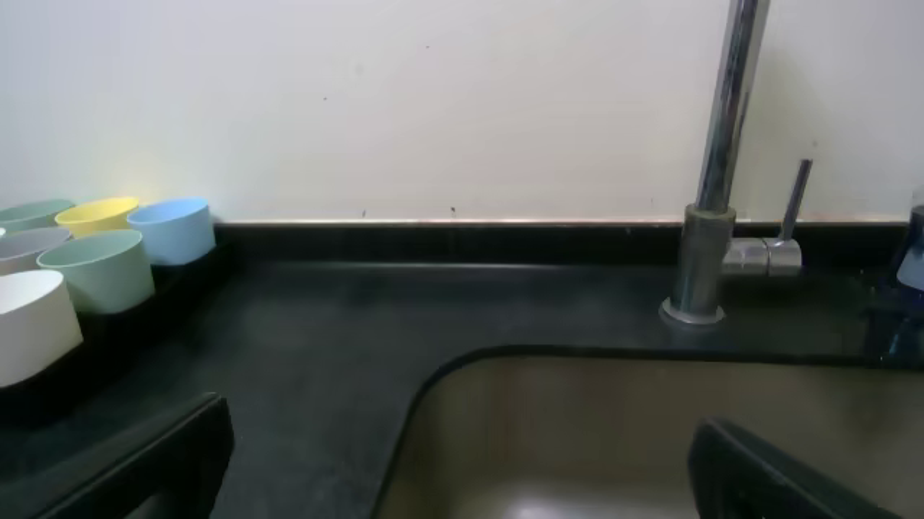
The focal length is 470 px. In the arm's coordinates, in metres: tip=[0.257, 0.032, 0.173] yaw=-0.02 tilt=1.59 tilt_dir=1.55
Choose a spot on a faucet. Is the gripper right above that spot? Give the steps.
Faucet: at (715, 173)
Spot straight below the gripper: below the picture
Offset right in the picture ≈ 0.180 m
Offset up in the picture ≈ 0.272 m
Picture right, in the arm's axes = (cos(yaw), sin(yaw)) = (cos(-0.02), sin(-0.02)) = (1.000, -0.020)
Picture up, in the arm's axes = (-sin(yaw), cos(yaw)) = (0.020, 1.000)
Move = offset right × picture right + offset up × picture up = 0.180 × (1.000, -0.020) + 0.272 × (0.020, 1.000) = (0.185, 0.268) m
Target = tip + move = (0.257, 0.032) + (0.185, 0.268) = (0.442, 0.300) m
Distance to move = √(0.185² + 0.268²) = 0.326 m
Lined up (within 0.02 m)? 0.326 ≥ 0.02, so no
